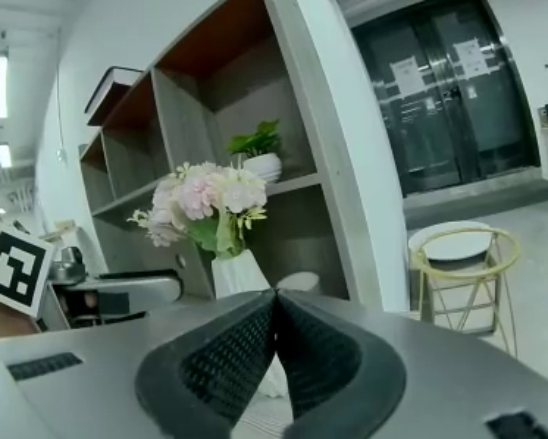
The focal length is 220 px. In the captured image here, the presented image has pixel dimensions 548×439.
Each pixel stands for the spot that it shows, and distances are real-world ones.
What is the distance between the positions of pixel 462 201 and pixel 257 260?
310.7cm

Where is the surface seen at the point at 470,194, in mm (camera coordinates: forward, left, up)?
(2294, -2540, 235)

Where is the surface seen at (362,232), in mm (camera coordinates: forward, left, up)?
(299, -122, -20)

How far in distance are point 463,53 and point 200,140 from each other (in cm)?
324.9

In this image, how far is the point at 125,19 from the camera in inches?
18.15

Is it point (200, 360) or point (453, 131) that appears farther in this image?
point (453, 131)

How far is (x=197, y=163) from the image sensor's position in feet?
1.31

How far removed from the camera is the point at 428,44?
183.7cm

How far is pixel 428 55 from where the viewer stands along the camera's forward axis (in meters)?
1.89

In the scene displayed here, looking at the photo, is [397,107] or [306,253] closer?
[306,253]

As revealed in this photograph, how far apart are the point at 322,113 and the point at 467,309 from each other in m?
1.23

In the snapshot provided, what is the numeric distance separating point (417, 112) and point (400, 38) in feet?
3.18

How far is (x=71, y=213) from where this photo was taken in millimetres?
1523

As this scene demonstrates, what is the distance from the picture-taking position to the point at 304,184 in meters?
0.24

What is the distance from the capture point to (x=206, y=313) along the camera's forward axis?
8.9cm

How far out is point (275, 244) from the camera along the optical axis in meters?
0.46

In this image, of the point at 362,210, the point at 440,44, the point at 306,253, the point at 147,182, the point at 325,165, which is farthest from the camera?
the point at 440,44
